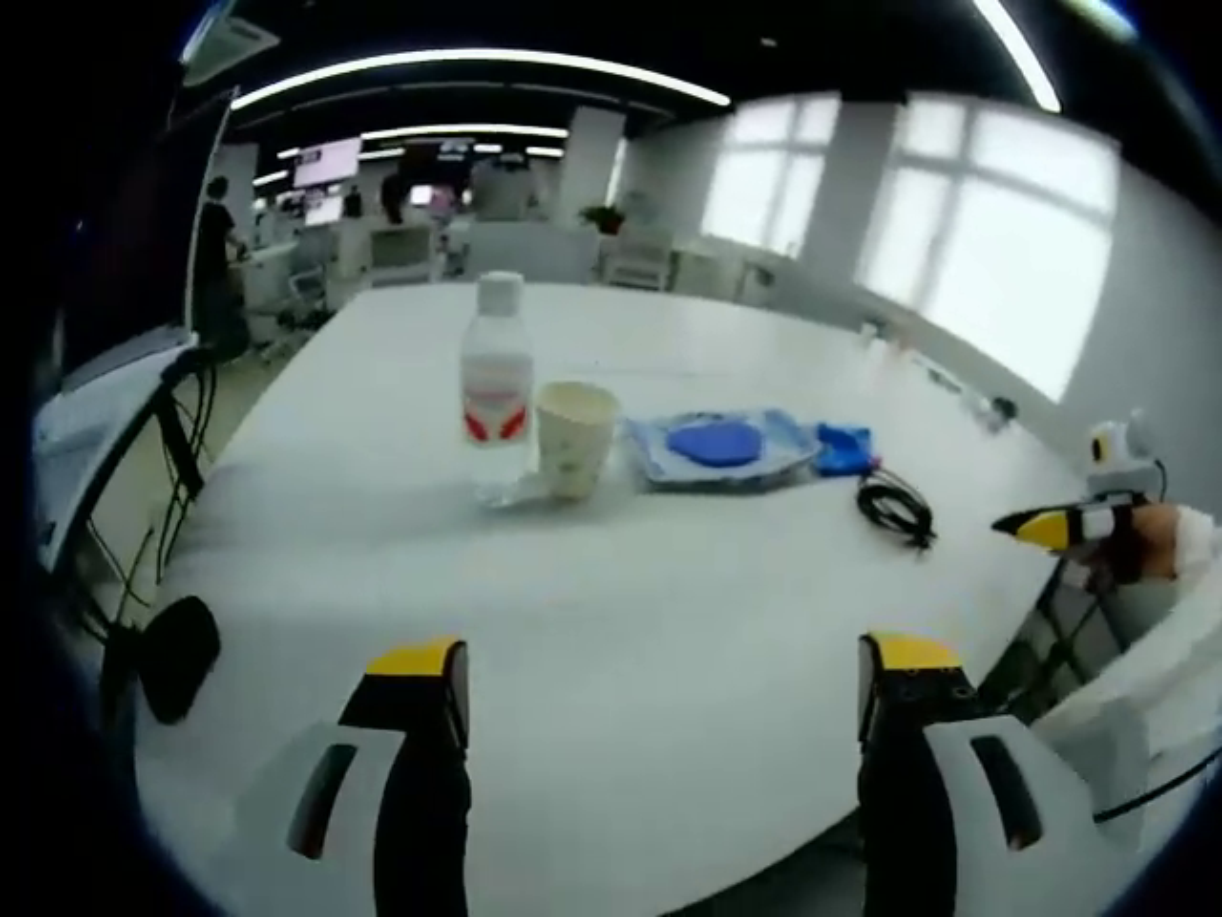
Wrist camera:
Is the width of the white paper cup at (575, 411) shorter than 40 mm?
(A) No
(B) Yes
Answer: A
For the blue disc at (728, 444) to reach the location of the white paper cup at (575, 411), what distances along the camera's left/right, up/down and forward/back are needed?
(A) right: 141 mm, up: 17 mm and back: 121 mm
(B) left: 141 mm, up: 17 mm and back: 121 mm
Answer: B
